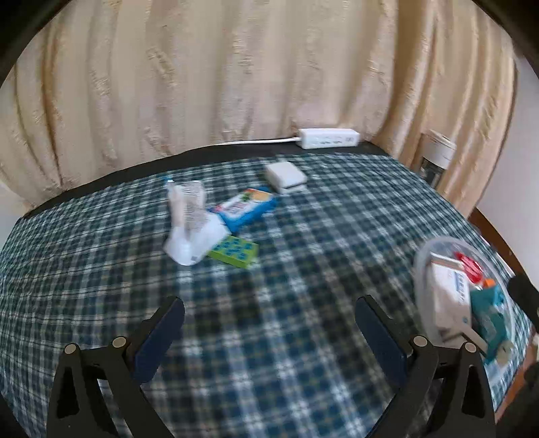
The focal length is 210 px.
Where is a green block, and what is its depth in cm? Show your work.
Position in the image: (233, 251)
Endpoints: (229, 264), (239, 237)
Size in the image = √((239 − 229)² + (264 − 237)²) = 29 px
True size ≈ 3.3 cm
Distance = focal length × true size / size in the image = 210 × 3.3 / 29 = 23.9 cm
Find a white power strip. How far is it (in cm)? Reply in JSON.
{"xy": [328, 138], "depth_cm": 47.5}
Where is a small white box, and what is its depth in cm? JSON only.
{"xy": [285, 177], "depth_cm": 31.3}
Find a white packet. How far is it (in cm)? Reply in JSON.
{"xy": [189, 225], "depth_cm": 21.1}
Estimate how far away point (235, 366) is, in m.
0.152
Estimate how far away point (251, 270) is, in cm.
22.5
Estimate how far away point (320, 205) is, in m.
0.311
